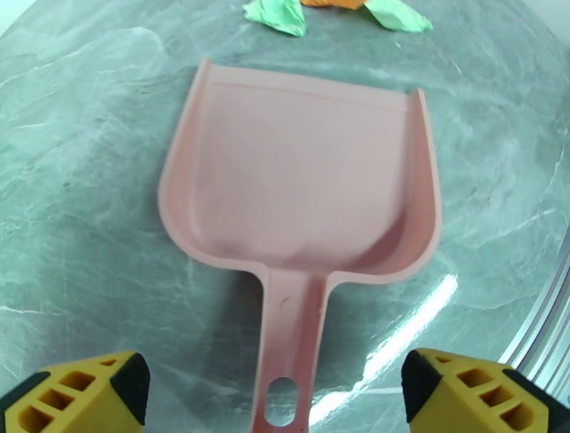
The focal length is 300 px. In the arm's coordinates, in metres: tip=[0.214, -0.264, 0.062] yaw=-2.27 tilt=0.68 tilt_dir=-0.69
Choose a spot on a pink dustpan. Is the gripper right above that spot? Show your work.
Pink dustpan: pixel (299, 181)
Spot straight below the gripper: (284, 351)
Offset right in the picture ≈ 0.009 m
Offset up in the picture ≈ 0.085 m
Picture right, in the arm's axes = (cos(yaw), sin(yaw)) = (cos(-2.27), sin(-2.27)) = (-0.644, -0.765)
Picture up, in the arm's axes = (-sin(yaw), cos(yaw)) = (0.765, -0.644)
Move = offset right × picture right + offset up × picture up = 0.009 × (-0.644, -0.765) + 0.085 × (0.765, -0.644) = (0.059, -0.062) m
New position = tip + move = (0.214, -0.264) + (0.059, -0.062) = (0.273, -0.326) m
Length of the move = √(0.059² + (-0.062)²) = 0.086 m
Lined up (within 0.02 m)? 0.086 ≥ 0.02, so no
